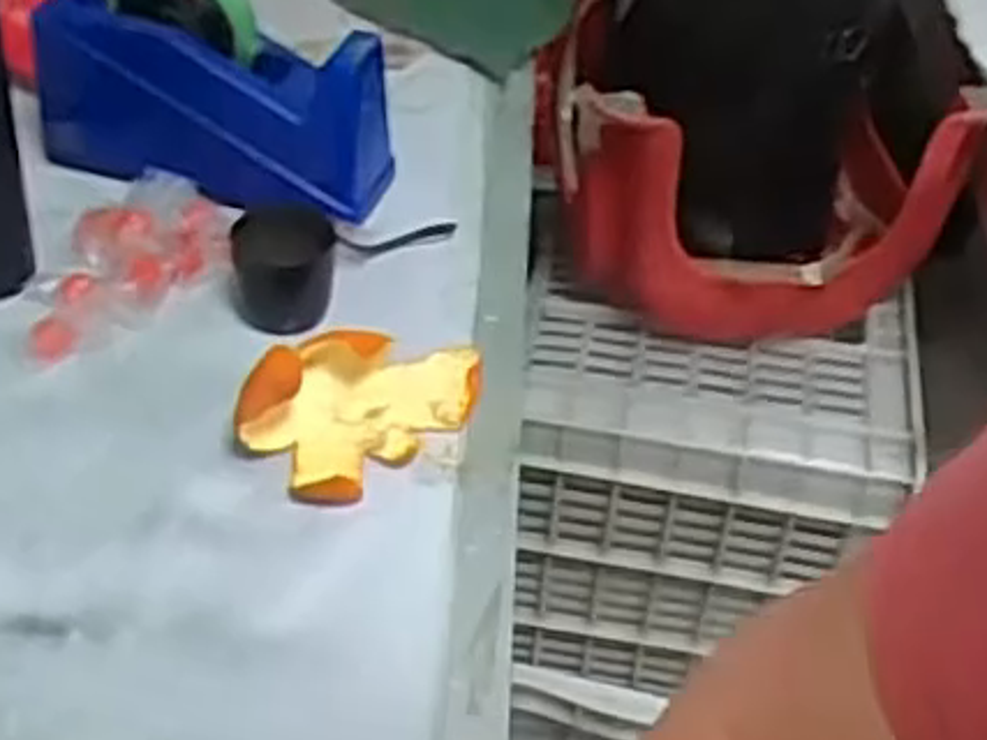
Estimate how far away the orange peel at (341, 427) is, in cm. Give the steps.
Edge pixels: (234, 413), (473, 413)
Actual size: about 11.1 cm
Apparent size = 473 - 234 = 239 px
Focal length: about 1350 px
Depth = focal length * actual size / apparent size = 1350 * 11.1 / 239 = 62.7 cm
